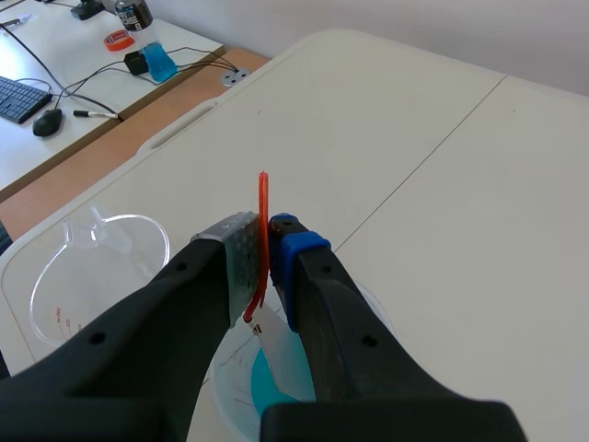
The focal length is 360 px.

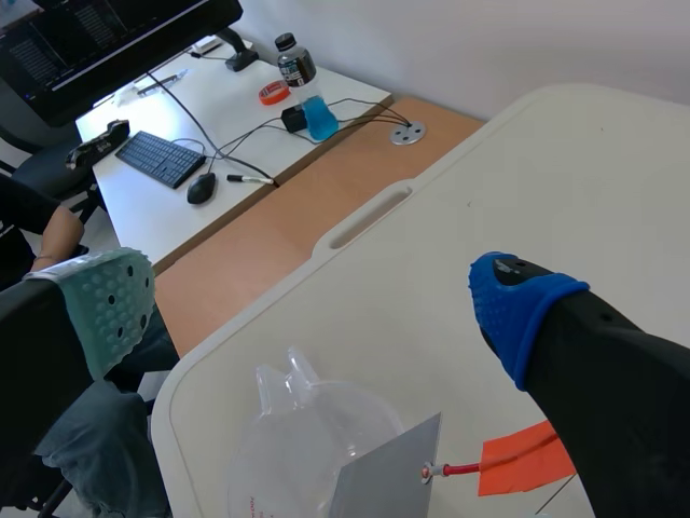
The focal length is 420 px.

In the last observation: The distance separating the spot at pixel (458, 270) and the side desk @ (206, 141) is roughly 37.3 inches.
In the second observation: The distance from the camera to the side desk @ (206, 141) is 43.7 inches.
